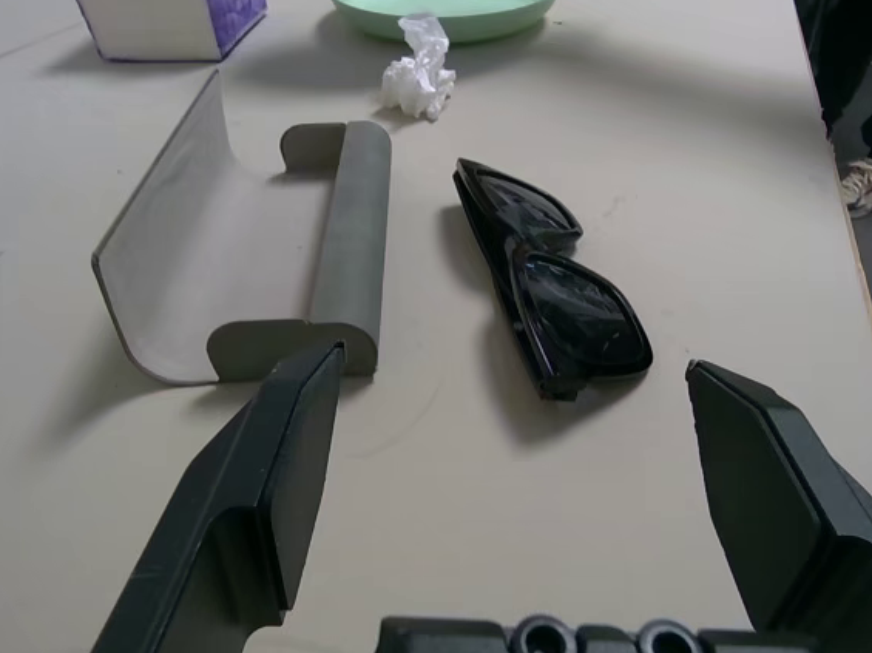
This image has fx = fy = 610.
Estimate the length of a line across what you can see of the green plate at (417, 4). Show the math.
Real size ~ 16.8 cm
Edge pixels: (334, 4), (550, 6)
Size in pixels = sqrt((550 - 334)**2 + (6 - 4)**2) = 216 px
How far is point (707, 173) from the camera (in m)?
0.322
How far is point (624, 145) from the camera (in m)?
0.344
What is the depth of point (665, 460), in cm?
19.8
